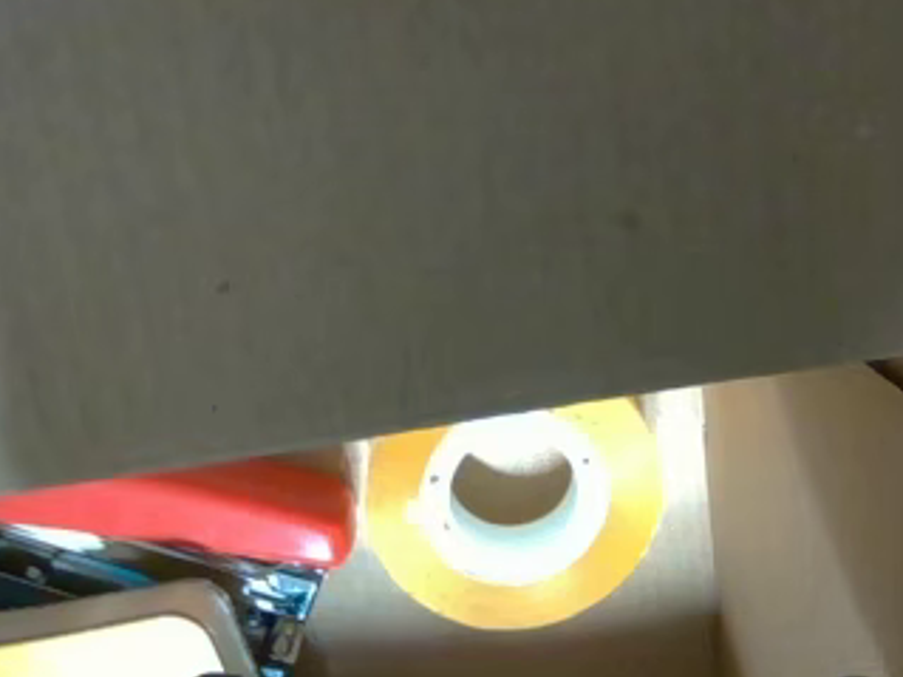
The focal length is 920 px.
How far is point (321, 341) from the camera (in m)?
0.077
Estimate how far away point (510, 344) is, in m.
0.078
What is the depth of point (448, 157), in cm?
7.2
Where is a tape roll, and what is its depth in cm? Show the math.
Pixel: (505, 579)
Endpoints: (374, 546), (659, 498)
Span in the image = √((659 - 374)² + (546 - 498)²) = 289 px
Real span ≈ 5.5 cm
Distance from the camera = focal length × real span / span in the image = 920 × 5.5 / 289 = 17.5 cm
